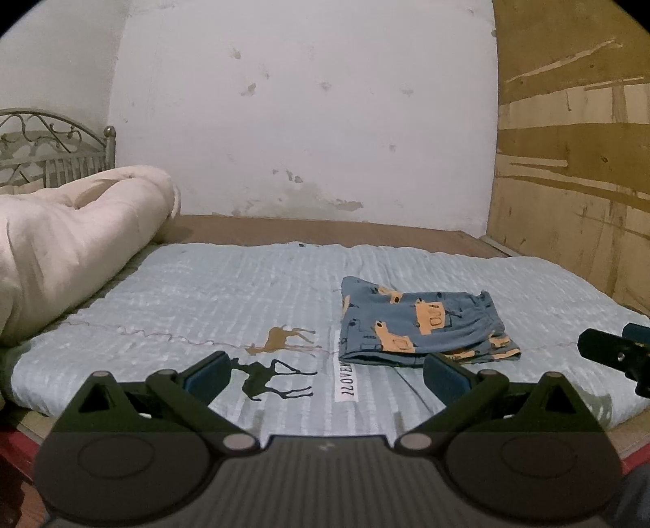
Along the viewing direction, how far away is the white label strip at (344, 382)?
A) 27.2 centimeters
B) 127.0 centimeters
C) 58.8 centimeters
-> A
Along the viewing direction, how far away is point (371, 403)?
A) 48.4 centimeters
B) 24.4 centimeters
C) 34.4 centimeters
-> B
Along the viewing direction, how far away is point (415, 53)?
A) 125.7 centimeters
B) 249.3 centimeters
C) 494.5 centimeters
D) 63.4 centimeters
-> A
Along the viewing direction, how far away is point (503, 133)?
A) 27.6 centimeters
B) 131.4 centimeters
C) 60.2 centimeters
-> B
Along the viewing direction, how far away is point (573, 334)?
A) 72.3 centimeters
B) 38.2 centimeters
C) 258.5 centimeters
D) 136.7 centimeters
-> B
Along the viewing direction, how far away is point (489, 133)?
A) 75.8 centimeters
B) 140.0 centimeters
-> B
